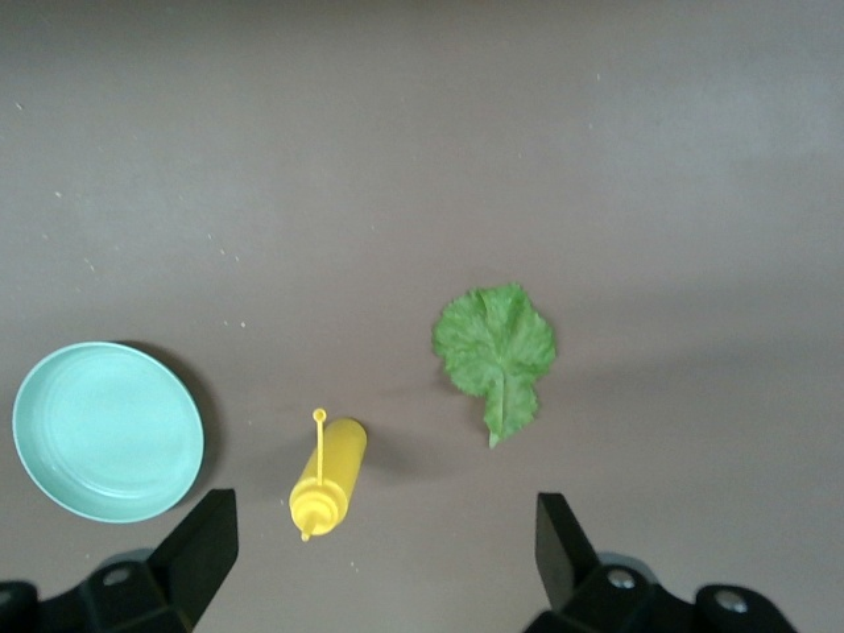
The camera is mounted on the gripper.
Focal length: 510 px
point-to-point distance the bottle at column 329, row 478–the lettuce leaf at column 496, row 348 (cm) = 20.6
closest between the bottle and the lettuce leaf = bottle
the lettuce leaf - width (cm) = 11.5
